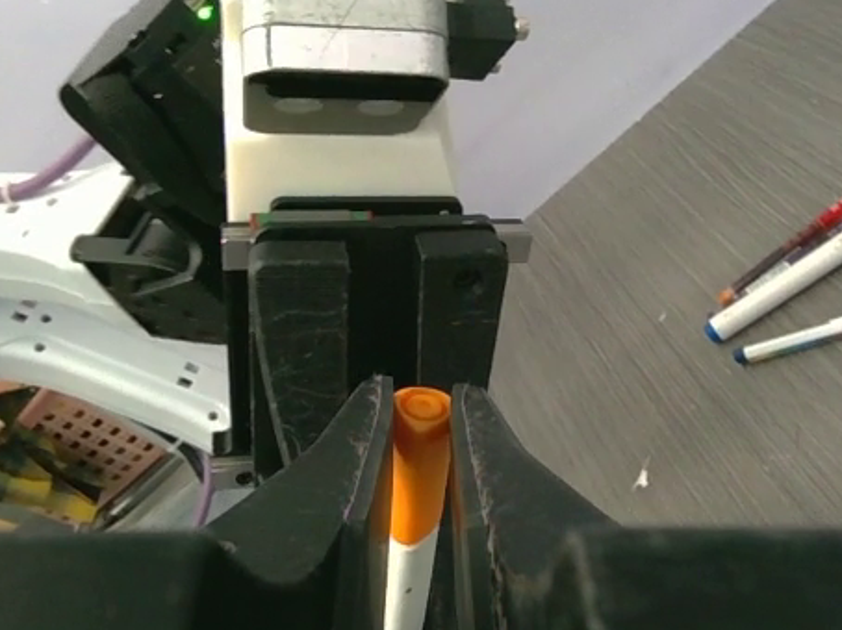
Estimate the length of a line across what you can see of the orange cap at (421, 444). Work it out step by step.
Actual size ≈ 3.0 cm
Edge pixels: (421, 388), (421, 540)
Apparent size = 540 − 388 = 152 px
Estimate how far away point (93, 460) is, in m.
0.93
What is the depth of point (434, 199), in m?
0.21
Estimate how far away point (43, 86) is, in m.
0.66
